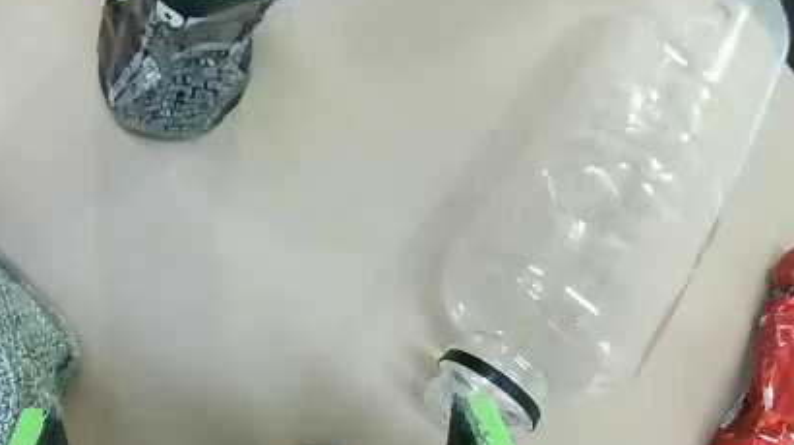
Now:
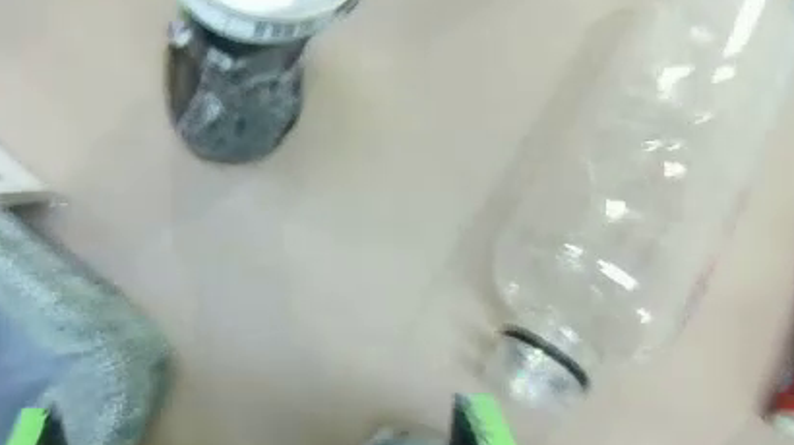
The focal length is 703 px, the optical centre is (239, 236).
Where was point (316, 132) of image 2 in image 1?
[259, 118]
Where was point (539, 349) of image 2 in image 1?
[486, 377]
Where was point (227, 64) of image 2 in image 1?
[176, 22]
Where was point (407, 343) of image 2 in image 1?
[340, 358]
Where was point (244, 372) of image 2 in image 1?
[158, 377]
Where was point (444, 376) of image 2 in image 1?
[378, 399]
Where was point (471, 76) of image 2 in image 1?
[432, 75]
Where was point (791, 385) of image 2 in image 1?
[732, 431]
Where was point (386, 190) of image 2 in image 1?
[330, 189]
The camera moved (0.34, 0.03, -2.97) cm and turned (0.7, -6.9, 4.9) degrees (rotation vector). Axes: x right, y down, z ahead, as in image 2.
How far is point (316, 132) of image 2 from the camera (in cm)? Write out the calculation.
In image 1: (259, 118)
Lens distortion: small
Corrected for the turn = (259, 118) rotated by (-0.7, 6.9, -4.9) degrees = (334, 121)
Shift in x = 334 - 316 = 18 px
Pixels from centre = 334 - 239 = 95 px
Depth = (focal length · move right - pixels from centre · move ahead) / shift = (703 · 0.34 - 95 · (-2.97)) / 18 = (239.02 - (-282.15)) / 18 = 521.17 / 18 = 29.0 cm
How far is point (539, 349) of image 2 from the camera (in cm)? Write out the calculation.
In image 1: (486, 377)
Lens distortion: too large to triangulate
Estimated depth ≈ 23.6 cm
